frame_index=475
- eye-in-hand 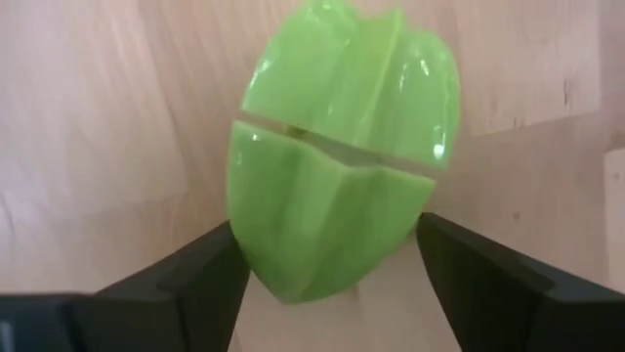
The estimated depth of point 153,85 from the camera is 10 centimetres.
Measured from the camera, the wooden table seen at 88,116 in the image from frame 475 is 10 centimetres away.
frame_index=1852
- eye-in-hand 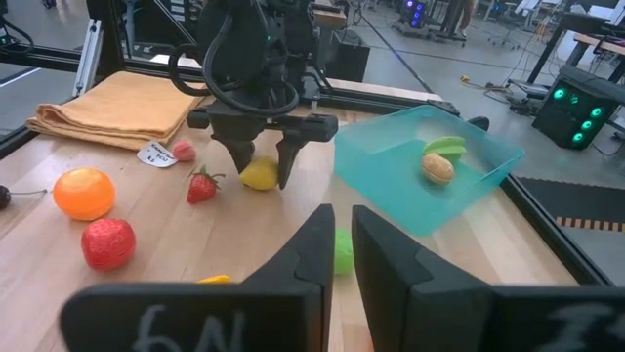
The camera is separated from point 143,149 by 44 centimetres.
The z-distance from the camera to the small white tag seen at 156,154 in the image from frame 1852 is 44 centimetres.
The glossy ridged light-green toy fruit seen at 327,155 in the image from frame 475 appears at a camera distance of 7 centimetres.
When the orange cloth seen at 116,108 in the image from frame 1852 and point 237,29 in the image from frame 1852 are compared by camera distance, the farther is the orange cloth seen at 116,108 in the image from frame 1852.
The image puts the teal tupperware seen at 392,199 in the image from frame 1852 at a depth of 41 centimetres.
